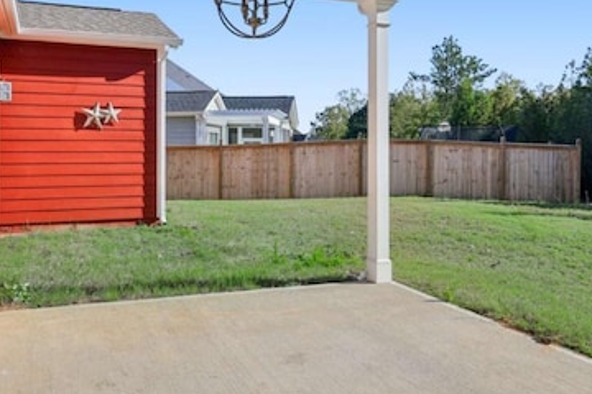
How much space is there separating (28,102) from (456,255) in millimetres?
5360

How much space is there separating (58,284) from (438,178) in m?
9.74

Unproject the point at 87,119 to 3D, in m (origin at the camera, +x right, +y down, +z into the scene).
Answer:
(-2.72, -1.02, 7.37)

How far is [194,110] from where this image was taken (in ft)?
56.0

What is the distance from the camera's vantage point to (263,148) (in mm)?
12918

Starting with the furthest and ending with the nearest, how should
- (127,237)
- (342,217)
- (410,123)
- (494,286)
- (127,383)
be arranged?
1. (410,123)
2. (342,217)
3. (127,237)
4. (494,286)
5. (127,383)

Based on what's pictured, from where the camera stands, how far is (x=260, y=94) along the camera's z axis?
1114 inches

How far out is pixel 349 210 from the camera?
1013 cm

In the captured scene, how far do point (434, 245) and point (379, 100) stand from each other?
2.67 m

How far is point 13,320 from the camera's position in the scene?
3802 millimetres

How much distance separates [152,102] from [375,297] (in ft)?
15.1

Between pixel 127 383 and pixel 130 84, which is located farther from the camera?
pixel 130 84

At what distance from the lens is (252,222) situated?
8.76 metres

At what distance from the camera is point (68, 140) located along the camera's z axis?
732cm

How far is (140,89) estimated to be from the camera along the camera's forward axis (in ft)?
25.3

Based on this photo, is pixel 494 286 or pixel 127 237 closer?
pixel 494 286

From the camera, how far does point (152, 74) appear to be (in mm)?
7775

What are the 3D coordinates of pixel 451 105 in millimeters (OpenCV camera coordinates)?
(5672, -3402, 21789)

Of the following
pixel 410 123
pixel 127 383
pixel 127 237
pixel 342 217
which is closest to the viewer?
pixel 127 383

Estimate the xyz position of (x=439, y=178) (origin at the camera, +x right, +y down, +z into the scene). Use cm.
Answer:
(307, -44, 1293)

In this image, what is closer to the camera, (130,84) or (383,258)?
(383,258)

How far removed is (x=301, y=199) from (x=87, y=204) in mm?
5676

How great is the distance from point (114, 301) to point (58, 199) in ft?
11.6
